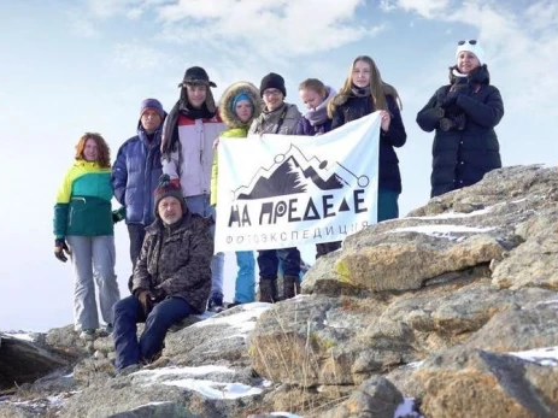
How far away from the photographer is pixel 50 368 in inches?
427

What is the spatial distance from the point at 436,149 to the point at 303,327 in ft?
12.0

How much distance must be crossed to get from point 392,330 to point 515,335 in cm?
146

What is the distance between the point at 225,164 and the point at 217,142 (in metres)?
0.34

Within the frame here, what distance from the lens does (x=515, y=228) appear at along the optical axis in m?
6.24

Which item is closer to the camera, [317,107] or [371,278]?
[371,278]

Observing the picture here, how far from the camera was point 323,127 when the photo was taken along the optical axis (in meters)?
9.57

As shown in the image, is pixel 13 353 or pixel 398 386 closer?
pixel 398 386

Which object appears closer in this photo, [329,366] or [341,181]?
[329,366]

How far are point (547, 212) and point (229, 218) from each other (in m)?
4.33

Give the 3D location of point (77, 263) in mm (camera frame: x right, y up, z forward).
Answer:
(-2832, -763, 10396)

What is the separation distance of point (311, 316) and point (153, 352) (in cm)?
254

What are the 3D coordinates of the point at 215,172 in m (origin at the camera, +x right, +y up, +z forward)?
(-0.83, 0.47, 9.68)

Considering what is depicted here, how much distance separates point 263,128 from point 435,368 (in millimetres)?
6108

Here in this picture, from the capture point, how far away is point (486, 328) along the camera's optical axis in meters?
4.47

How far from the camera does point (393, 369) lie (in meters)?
5.50

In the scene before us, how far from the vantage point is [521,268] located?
5447mm

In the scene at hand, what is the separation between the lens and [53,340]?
11385 millimetres

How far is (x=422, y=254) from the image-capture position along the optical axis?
20.3ft

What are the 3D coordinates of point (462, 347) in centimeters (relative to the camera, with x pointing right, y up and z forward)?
(98, -74, 406)

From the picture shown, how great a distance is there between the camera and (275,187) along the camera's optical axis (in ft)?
31.2

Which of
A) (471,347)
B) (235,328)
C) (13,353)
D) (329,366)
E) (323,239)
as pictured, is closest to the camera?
(471,347)

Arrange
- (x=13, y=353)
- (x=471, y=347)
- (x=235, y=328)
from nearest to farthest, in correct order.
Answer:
(x=471, y=347), (x=235, y=328), (x=13, y=353)
